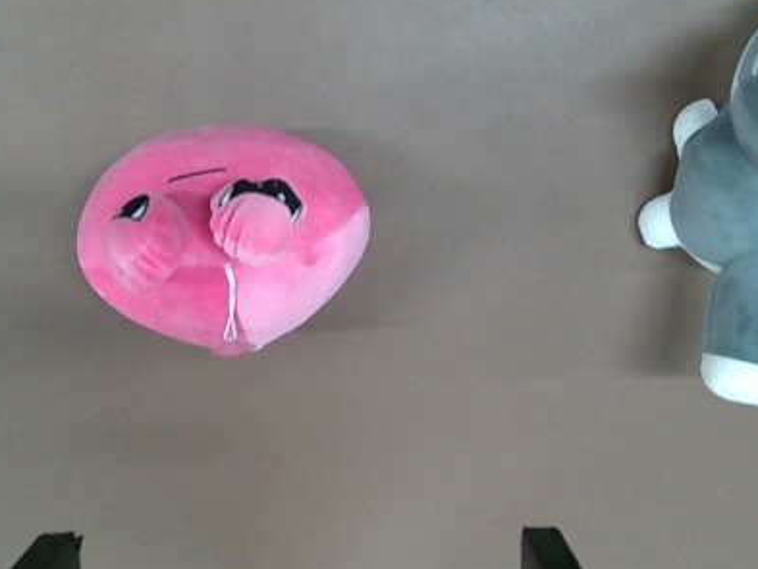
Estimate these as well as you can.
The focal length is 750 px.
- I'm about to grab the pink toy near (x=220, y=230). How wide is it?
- 17.1cm
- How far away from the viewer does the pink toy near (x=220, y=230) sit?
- 38.9cm
